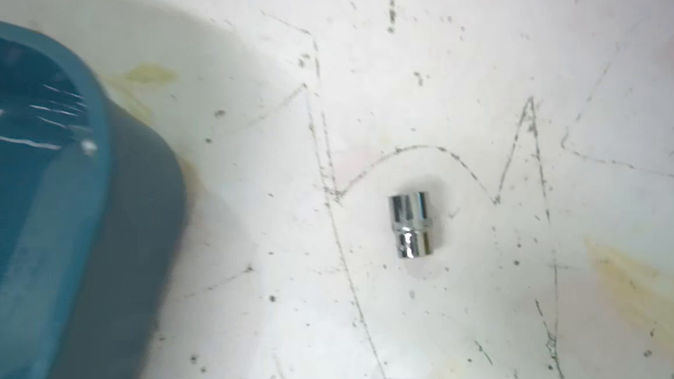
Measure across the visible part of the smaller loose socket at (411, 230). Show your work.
True size ~ 2.5 cm
Opposite edges: (407, 193), (415, 257)
Size in pixels = sqrt((415 - 407)**2 + (257 - 193)**2) = 64 px
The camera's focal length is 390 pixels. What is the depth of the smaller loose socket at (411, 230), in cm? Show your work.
Depth = focal length * true size / size in pixels = 390 * 2.5 / 64 = 15.2 cm
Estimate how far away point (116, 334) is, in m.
0.143
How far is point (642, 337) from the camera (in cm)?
16.3
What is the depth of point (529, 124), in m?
0.182
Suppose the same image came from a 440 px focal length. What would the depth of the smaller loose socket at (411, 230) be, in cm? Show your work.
Depth = focal length * true size / size in pixels = 440 * 2.5 / 64 = 17.2 cm
